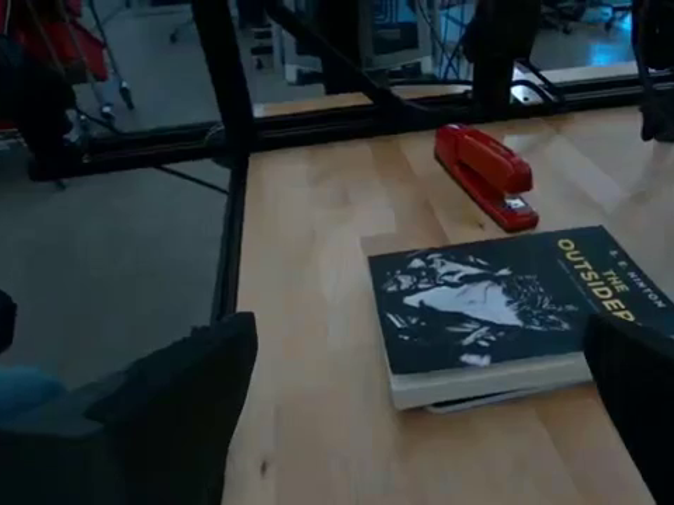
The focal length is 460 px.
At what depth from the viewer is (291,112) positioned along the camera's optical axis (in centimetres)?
70.7

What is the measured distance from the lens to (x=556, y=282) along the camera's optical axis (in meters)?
0.334

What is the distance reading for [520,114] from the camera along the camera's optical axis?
65.1 centimetres

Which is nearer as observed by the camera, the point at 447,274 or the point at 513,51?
the point at 447,274

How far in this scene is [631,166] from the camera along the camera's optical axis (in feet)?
1.696

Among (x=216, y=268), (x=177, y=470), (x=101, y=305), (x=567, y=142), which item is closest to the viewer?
(x=177, y=470)

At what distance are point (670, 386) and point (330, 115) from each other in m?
0.637

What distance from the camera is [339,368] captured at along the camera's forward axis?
0.343 meters

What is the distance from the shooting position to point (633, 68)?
2.447 ft

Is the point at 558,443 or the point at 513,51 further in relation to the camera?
the point at 513,51

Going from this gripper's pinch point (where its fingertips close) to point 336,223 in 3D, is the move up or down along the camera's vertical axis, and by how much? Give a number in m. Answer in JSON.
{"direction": "up", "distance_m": 0.050}

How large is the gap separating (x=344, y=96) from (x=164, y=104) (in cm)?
240.7

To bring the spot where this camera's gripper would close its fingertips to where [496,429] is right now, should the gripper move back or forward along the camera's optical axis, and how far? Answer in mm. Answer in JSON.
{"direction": "forward", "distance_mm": 180}

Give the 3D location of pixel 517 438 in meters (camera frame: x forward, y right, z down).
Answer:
(0.281, 0.115, 0.119)

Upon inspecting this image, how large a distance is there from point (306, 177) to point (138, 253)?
4.336 ft

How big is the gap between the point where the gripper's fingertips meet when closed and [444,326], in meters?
0.214

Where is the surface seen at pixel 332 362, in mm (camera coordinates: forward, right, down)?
(347, -3, 83)

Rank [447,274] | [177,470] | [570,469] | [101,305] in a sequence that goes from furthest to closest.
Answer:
[101,305] > [447,274] > [570,469] > [177,470]

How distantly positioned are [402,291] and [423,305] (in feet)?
0.072

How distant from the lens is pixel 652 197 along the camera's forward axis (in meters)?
0.466

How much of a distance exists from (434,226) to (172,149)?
376 mm

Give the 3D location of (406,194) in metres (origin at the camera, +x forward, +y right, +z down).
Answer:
(0.520, 0.080, -0.067)

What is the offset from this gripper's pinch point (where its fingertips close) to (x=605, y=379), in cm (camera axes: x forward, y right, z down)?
(-1.6, 3.7, 0.8)

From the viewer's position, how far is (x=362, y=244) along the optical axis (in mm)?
456

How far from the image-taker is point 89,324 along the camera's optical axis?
1447mm

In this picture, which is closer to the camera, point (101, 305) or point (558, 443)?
point (558, 443)

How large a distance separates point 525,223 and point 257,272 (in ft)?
0.874
